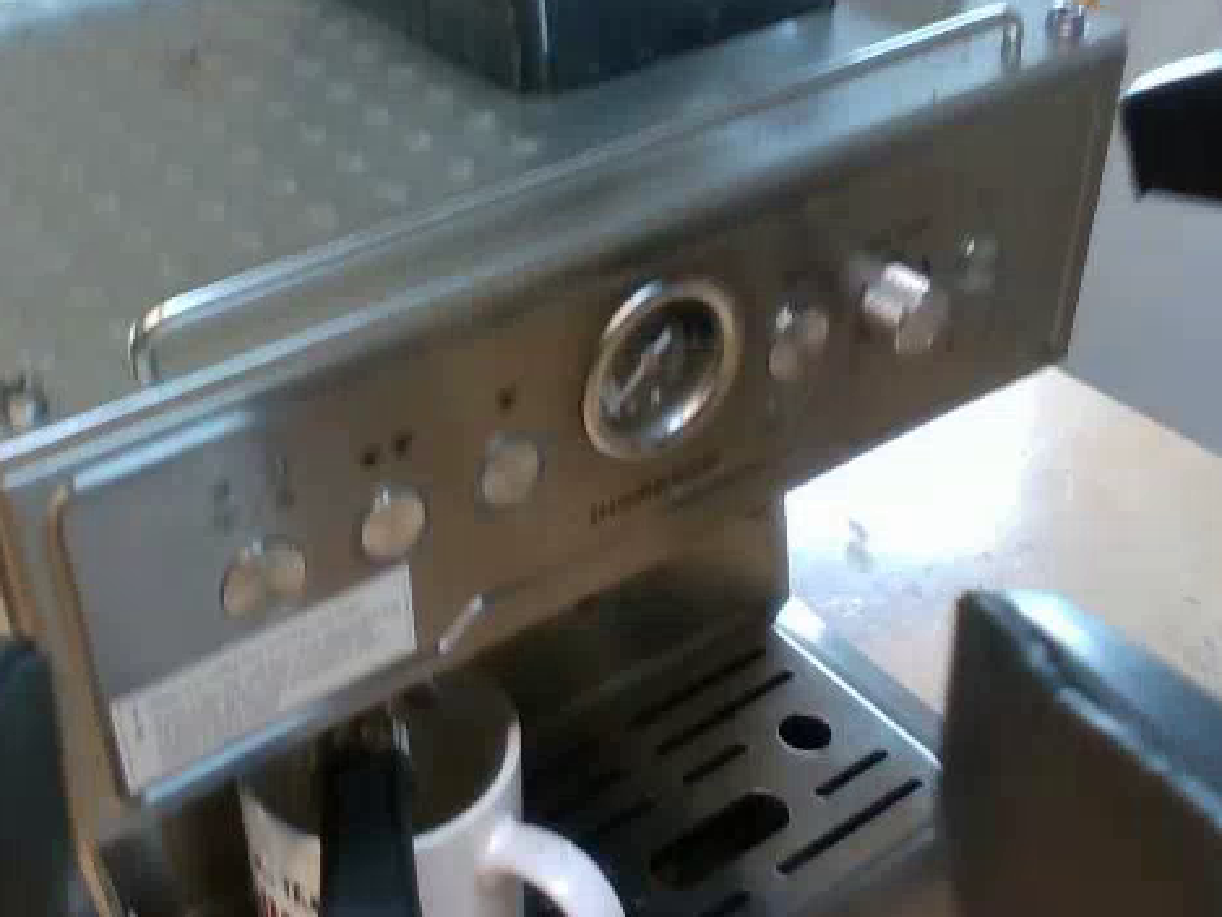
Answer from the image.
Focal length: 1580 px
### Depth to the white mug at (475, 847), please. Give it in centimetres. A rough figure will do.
42 centimetres

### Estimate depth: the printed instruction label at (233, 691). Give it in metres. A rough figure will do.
0.33 metres

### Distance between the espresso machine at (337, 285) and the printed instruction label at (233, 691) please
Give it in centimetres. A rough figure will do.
9 centimetres

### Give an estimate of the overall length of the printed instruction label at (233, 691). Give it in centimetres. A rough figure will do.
7 centimetres

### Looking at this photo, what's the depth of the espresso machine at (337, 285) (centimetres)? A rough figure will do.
31 centimetres

